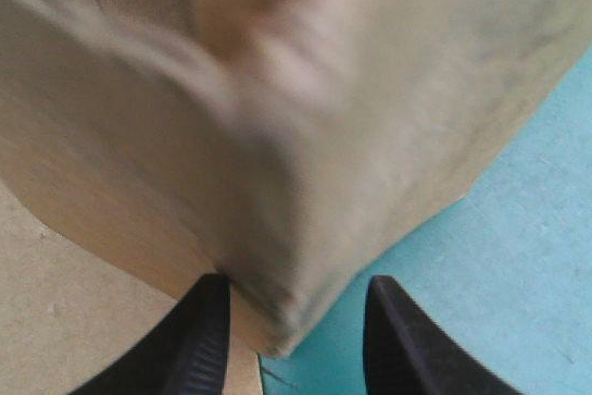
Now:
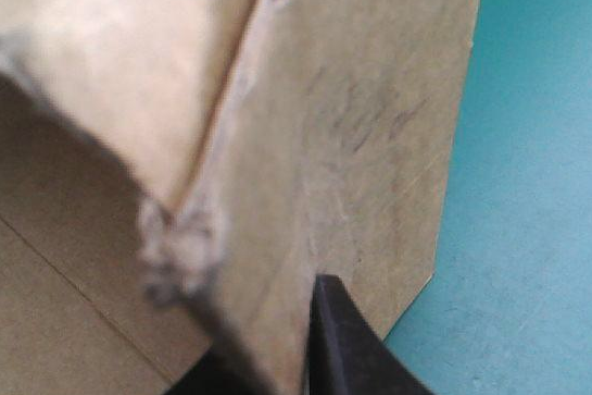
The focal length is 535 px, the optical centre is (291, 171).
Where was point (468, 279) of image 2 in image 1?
[559, 140]
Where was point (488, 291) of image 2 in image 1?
[574, 155]
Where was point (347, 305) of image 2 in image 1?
on the gripper
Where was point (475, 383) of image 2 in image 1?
[537, 228]
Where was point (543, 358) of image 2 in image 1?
out of view
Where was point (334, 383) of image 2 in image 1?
on the gripper
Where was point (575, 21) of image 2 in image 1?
out of view
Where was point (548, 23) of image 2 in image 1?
out of view
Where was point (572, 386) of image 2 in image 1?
out of view
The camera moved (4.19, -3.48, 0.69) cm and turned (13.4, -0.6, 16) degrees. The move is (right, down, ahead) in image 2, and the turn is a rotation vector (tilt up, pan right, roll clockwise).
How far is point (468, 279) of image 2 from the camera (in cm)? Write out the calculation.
Same point in image 1: (559, 140)
Lens distortion: small
With the camera's turn undone = (559, 140) rotated by (-13.4, 0.6, -16) degrees = (564, 190)
Shift in x = 564 - 468 = 96 px
Pixels from centre = 564 - 291 = 273 px
Depth = (focal length * move right - pixels from centre * move ahead) / shift = (535 * 4.19 - 273 * 0.69) / 96 = (2241.65 - 188.37) / 96 = 2053.28 / 96 = 21.4 cm
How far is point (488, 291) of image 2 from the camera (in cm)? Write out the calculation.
Same point in image 1: (574, 155)
Lens distortion: small
With the camera's turn undone = (574, 155) rotated by (-13.4, 0.6, -16) degrees = (584, 200)
Shift in x = 584 - 488 = 96 px
Pixels from centre = 584 - 291 = 293 px
Depth = (focal length * move right - pixels from centre * move ahead) / shift = (535 * 4.19 - 293 * 0.69) / 96 = (2241.65 - 202.17) / 96 = 2039.48 / 96 = 21.2 cm
